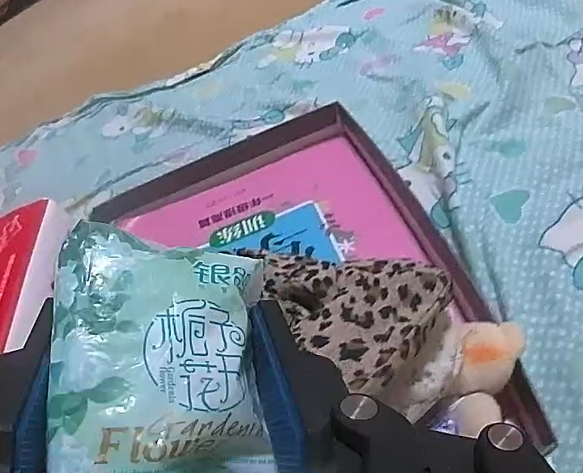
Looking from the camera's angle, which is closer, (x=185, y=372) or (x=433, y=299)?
(x=185, y=372)

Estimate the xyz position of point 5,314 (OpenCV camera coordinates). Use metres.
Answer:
(-0.166, 0.050, 0.260)

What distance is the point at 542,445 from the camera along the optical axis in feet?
0.61

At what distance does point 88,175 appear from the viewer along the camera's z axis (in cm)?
52.2

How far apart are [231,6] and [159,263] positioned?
72.3cm

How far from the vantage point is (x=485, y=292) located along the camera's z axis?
0.877 ft

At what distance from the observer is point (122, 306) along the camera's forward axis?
0.10m

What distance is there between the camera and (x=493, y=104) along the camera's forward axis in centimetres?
36.1

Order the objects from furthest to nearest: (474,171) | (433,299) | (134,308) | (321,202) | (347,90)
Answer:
(347,90) > (321,202) > (474,171) > (433,299) > (134,308)

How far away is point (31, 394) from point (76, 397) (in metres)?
0.01

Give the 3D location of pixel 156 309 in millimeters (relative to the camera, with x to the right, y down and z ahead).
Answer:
(-29, 16, 106)

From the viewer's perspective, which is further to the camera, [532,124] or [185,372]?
[532,124]

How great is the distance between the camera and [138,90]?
2.005ft

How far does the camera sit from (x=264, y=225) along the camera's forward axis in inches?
14.35

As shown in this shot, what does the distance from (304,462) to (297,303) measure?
124 mm

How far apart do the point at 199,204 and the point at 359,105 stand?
6.64 inches

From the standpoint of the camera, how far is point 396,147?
38.0cm

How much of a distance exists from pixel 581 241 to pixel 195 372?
25.2cm

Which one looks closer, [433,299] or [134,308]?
[134,308]

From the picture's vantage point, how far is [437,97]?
36.8 centimetres

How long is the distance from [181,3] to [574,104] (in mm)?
735

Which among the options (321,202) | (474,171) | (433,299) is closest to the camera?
(433,299)

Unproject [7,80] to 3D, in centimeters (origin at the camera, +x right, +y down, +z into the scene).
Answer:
(-60.7, -33.8, 92.1)
